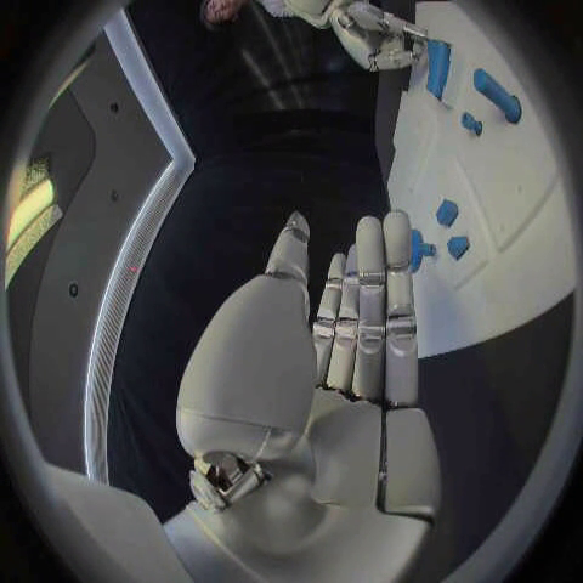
Could you check if the spot at (x=165, y=182) is closer to the camera than 80cm? Yes or no? Answer: No.
Guess how far the spot at (x=202, y=170) is from the lens. Answer: 128.1cm.
How much distance separates the camera from the spot at (x=162, y=270)? Answer: 100.3cm.
